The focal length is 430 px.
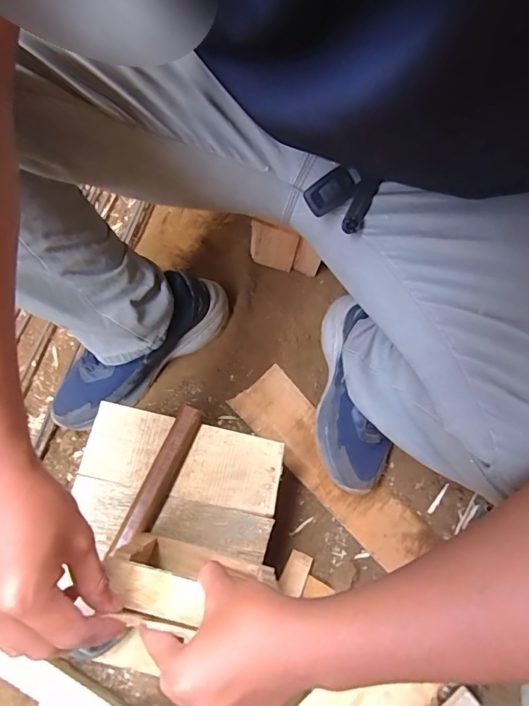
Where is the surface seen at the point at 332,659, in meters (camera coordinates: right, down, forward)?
(0.038, 0.173, 0.242)

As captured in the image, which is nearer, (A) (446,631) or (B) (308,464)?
(A) (446,631)

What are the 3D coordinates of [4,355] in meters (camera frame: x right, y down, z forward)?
(-0.164, 0.002, 0.271)

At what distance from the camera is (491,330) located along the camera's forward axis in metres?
0.292

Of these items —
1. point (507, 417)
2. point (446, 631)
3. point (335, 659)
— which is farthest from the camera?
point (507, 417)

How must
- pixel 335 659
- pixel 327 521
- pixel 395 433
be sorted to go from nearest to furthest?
pixel 335 659, pixel 395 433, pixel 327 521

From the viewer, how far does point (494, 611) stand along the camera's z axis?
0.639 feet

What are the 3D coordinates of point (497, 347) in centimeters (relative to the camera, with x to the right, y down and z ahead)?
(15.6, -0.4, 28.6)

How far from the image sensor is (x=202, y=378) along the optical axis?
0.618 metres

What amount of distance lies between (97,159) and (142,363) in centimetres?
28.5

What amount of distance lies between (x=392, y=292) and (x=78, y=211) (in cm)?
31.7

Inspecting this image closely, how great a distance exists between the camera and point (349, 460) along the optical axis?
1.925 feet

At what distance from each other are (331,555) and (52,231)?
0.537 meters

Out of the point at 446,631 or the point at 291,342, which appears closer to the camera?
the point at 446,631

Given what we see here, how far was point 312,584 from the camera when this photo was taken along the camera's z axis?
1.937ft

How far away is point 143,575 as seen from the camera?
0.340m

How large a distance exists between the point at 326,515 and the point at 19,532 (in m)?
0.446

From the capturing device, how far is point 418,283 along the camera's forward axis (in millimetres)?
339

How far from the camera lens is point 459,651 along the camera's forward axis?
20.4cm

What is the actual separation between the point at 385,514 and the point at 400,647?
43.2 cm

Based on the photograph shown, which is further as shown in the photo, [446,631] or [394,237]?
[394,237]

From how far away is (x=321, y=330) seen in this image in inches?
26.33
